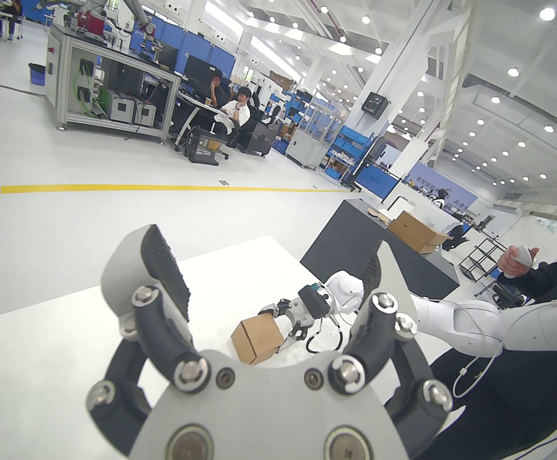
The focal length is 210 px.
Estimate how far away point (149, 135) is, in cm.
291.7
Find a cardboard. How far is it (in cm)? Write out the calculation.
Position in the image: (258, 337)
Opposite edges: (235, 348), (278, 328)
Span in the image = sqrt((278 - 235)^2 + (348 - 328)^2) = 47 px
Physical span: about 10.7 cm
Depth = focal length * physical span / span in the image = 210 * 10.7 / 47 = 47.8 cm
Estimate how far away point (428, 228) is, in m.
1.035
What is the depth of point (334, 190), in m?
5.436
